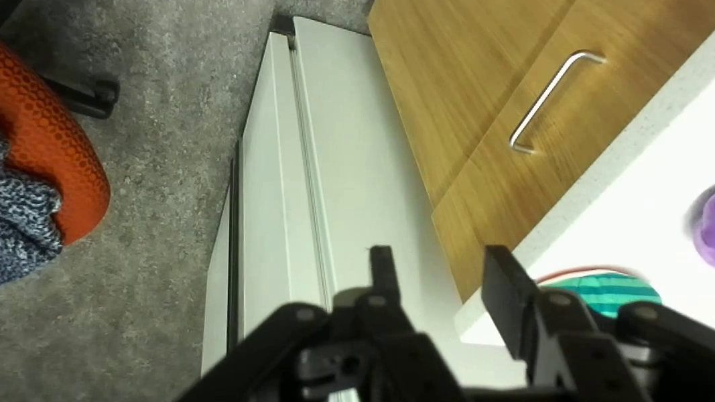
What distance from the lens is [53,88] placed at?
1.071m

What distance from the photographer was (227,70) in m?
1.196

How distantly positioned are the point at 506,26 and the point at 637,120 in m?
0.249

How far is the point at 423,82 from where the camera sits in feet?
2.449

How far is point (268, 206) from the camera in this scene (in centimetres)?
74.2

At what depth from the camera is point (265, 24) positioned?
1140 millimetres

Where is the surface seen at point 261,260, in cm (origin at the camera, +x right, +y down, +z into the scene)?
(-14.4, 8.9, 72.7)

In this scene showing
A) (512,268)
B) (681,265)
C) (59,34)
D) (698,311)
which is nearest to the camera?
(512,268)

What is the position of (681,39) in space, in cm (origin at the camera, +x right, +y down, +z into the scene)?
(22.7, -11.3, 35.4)

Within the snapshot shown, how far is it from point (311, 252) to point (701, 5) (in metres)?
0.440

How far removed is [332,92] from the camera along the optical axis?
35.96 inches

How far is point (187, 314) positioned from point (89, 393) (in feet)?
2.307

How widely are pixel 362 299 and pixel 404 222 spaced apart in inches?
22.75

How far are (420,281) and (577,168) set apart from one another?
256 mm

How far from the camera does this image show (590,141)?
422mm

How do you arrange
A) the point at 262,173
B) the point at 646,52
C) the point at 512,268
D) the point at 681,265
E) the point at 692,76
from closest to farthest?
the point at 512,268 → the point at 692,76 → the point at 646,52 → the point at 681,265 → the point at 262,173

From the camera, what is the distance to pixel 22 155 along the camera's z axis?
71.9cm

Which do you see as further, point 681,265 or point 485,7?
point 485,7

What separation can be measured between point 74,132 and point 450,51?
1.937 feet

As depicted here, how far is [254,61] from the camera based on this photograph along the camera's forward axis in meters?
1.194

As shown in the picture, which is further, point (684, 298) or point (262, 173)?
point (262, 173)

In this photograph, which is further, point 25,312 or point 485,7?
point 25,312

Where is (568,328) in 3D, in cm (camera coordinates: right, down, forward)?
(4.8, 2.9, 11.3)
